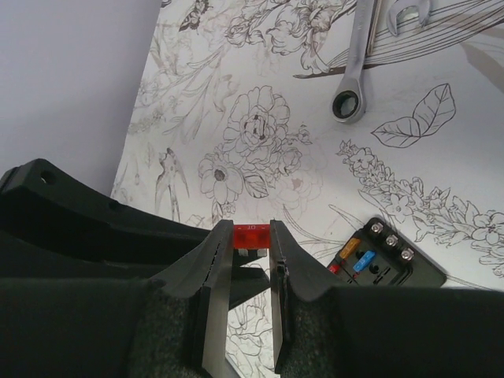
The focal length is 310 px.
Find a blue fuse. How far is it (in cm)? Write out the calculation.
Pixel: (366, 259)
Edge pixels: (355, 270), (373, 252)
Size in pixels = √((373 − 355)² + (270 − 252)²) = 25 px
Real size ≈ 2.0 cm
Depth = focal length × real size ÷ size in pixels = 310 × 2.0 ÷ 25 = 24.8 cm
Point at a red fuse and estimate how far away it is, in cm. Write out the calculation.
Pixel: (250, 236)
Edge pixels: (252, 224), (252, 249)
Size in pixels = 249 − 224 = 25 px
Real size ≈ 1.2 cm
Depth = focal length × real size ÷ size in pixels = 310 × 1.2 ÷ 25 = 14.9 cm
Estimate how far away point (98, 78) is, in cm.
59.2
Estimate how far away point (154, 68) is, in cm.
58.3
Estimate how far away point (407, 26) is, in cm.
25.8
